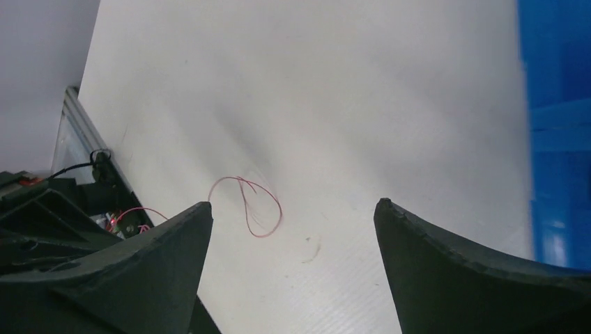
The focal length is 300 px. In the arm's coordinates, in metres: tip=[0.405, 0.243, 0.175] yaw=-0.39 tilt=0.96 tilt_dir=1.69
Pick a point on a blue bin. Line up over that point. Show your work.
Blue bin: at (555, 20)
Where the gripper would land: (387, 172)
Offset right in the picture ≈ 0.108 m
Offset up in the picture ≈ 0.096 m
Picture right, in the arm's axes = (cos(yaw), sin(yaw)) = (cos(-0.39), sin(-0.39)) = (0.925, -0.380)
Picture up, in the arm's axes = (-sin(yaw), cos(yaw)) = (0.380, 0.925)
Move = offset right × picture right + offset up × picture up = 0.108 × (0.925, -0.380) + 0.096 × (0.380, 0.925) = (0.136, 0.048) m
Goal = tip + move = (0.405, 0.243) + (0.136, 0.048) = (0.541, 0.291) m
Length of the move = √(0.136² + 0.048²) = 0.144 m
Lined up before the move (within 0.02 m)? 0.144 ≥ 0.02, so no
